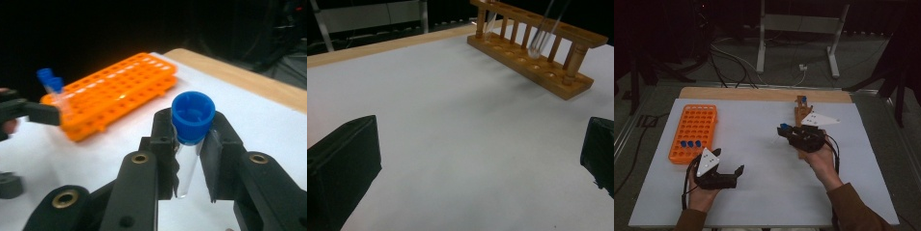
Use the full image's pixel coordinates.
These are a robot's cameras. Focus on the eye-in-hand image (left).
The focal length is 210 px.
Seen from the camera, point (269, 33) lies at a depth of 1.313 meters.
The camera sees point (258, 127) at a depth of 0.321 meters.
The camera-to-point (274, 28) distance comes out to 1.384 meters.
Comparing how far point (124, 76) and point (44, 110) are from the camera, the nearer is point (44, 110).
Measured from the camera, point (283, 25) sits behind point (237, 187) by 1.395 meters.
